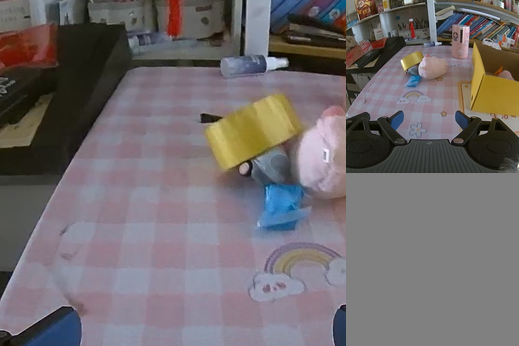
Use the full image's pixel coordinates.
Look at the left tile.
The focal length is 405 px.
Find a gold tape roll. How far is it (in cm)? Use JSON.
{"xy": [253, 131], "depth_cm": 34.7}
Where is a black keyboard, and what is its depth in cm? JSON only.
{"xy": [34, 110], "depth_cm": 48.7}
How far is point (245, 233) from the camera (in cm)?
33.5
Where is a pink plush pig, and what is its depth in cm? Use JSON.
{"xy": [337, 164], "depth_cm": 32.5}
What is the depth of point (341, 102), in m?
0.564
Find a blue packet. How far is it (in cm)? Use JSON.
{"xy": [280, 207], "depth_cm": 33.1}
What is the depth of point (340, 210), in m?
0.362
